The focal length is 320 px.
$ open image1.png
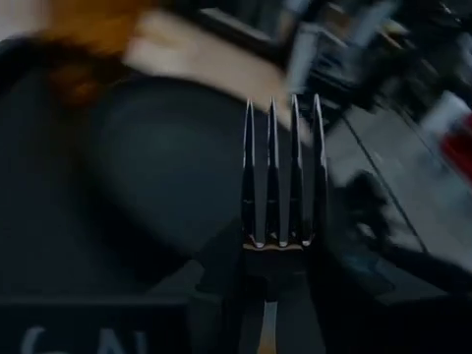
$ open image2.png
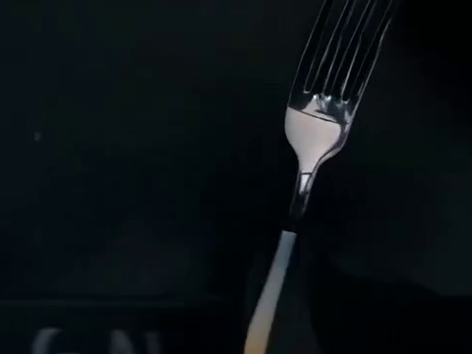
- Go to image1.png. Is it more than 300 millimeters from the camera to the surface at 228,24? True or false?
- True
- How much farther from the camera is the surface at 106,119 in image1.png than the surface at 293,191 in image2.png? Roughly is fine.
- 202 millimeters
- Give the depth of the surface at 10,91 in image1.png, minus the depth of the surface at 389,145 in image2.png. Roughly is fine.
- 184 millimeters
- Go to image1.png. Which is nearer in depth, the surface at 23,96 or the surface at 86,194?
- The surface at 86,194
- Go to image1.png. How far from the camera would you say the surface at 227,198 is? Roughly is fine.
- ~313 millimeters
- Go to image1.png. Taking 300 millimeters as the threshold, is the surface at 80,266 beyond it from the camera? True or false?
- False
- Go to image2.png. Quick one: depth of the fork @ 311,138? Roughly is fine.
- ~109 millimeters
